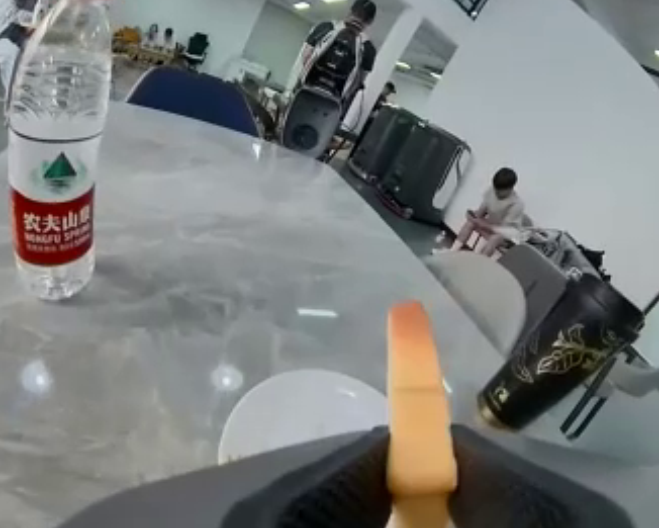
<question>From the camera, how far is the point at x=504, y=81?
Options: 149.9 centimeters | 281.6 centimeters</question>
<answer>281.6 centimeters</answer>
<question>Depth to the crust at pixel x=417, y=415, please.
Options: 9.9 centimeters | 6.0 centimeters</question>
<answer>9.9 centimeters</answer>
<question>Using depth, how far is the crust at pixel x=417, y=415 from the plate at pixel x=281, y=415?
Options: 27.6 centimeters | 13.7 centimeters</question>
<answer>13.7 centimeters</answer>
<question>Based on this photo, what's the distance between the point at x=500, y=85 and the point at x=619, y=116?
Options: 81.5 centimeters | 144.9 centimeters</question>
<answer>144.9 centimeters</answer>
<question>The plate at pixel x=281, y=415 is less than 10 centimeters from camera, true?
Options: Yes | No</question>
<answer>No</answer>
